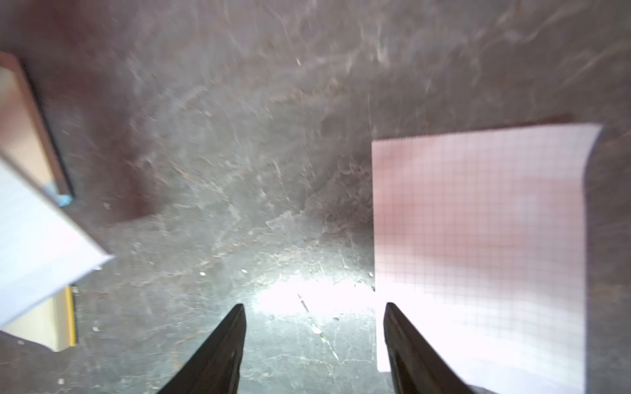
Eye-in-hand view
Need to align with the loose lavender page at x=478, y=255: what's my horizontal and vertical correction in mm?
Right 84 mm, then up 11 mm
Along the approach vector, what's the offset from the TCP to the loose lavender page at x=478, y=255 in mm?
About 26 mm
